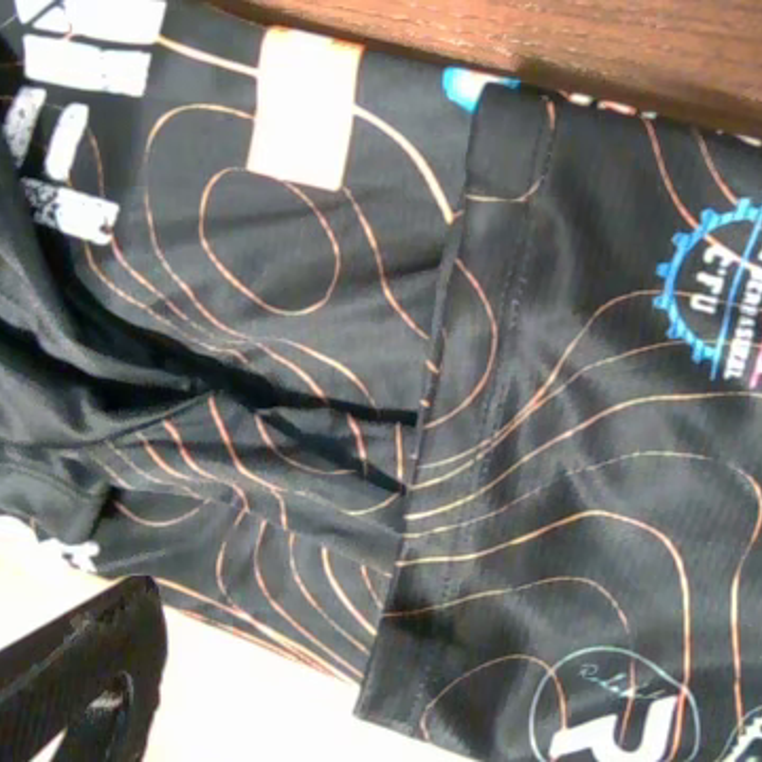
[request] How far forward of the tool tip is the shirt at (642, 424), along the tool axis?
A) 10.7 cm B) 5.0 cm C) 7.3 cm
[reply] C
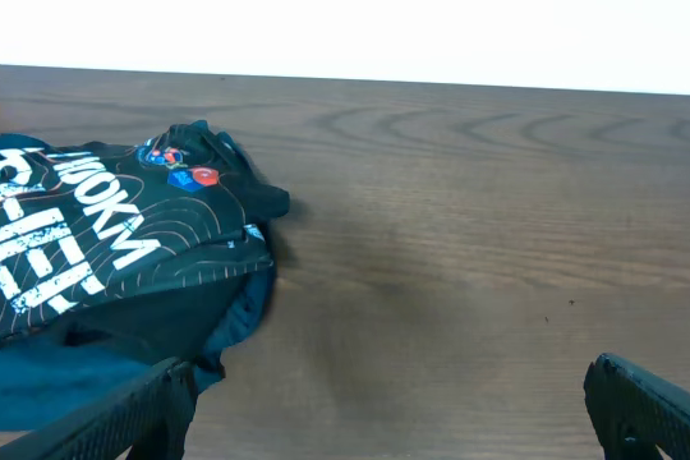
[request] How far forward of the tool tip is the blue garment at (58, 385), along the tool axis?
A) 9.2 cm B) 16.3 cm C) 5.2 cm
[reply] B
